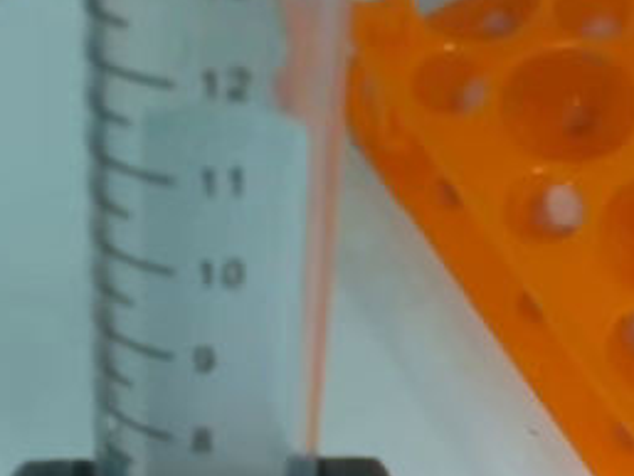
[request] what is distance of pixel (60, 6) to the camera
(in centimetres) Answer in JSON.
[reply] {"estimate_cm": 40.4}
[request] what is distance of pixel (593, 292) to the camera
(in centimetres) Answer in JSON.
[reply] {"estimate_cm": 30.8}
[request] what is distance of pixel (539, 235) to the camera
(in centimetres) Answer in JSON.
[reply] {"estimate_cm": 31.7}
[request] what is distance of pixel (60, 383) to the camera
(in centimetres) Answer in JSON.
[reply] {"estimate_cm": 35.5}
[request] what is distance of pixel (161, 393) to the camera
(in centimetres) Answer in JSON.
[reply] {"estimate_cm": 10.3}
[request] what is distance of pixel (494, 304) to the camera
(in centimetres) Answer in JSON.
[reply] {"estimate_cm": 34.4}
